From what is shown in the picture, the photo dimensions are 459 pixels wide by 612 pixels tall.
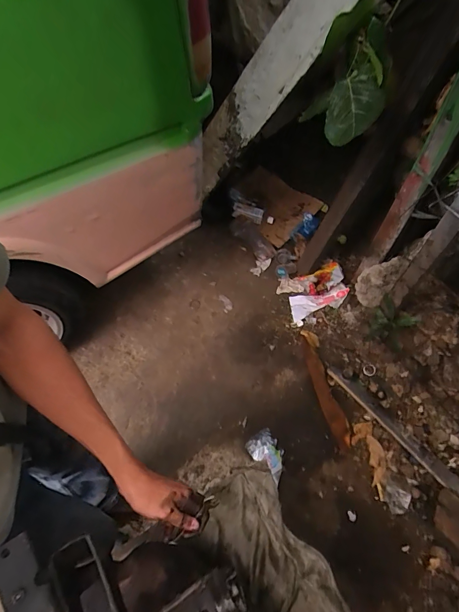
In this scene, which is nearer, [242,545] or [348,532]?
[242,545]

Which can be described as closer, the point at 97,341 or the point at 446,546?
the point at 446,546

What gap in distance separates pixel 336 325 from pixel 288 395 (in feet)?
1.09

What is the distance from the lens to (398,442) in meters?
1.14

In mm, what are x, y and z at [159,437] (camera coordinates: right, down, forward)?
(-244, 458, 1217)

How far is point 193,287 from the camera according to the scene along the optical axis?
151.2 cm

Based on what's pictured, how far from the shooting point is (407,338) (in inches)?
45.40

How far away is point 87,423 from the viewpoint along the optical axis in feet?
1.43

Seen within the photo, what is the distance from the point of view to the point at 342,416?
1.19 m

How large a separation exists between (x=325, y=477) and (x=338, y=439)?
0.13 m

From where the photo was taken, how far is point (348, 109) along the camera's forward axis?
955 mm

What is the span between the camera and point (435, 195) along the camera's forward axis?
97.1cm

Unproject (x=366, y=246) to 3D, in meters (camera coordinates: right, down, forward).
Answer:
(0.553, -0.241, 1.412)

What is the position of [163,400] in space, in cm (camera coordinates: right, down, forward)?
(-23.9, 34.3, 126.5)

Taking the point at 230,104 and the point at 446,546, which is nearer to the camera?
the point at 446,546

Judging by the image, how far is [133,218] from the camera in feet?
3.52

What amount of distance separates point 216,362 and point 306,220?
75.0 cm

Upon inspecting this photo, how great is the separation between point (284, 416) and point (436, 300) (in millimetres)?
640

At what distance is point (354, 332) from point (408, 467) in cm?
47.1

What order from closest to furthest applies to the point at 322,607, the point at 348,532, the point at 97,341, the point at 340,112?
the point at 322,607 < the point at 340,112 < the point at 348,532 < the point at 97,341

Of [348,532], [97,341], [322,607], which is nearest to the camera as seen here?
[322,607]

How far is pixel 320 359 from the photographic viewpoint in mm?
1271

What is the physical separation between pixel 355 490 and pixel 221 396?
525 millimetres
